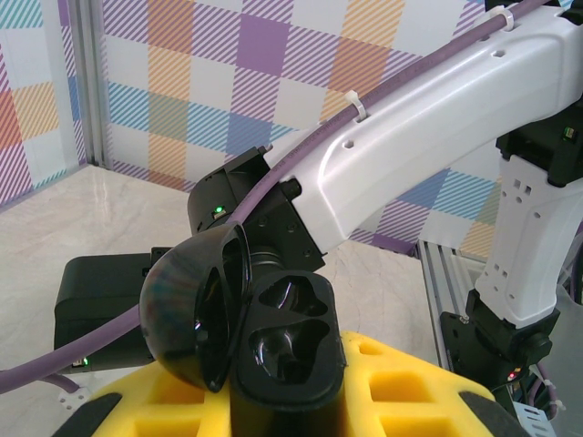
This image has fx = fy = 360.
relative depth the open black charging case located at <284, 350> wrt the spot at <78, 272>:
-13.3 centimetres
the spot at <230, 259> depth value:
8.3 centimetres
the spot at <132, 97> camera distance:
73.9 centimetres
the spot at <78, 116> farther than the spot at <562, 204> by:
46.6 centimetres
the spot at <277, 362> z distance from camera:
6.8 centimetres
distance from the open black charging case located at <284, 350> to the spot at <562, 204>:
29.7 centimetres
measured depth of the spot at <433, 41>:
58.0 centimetres
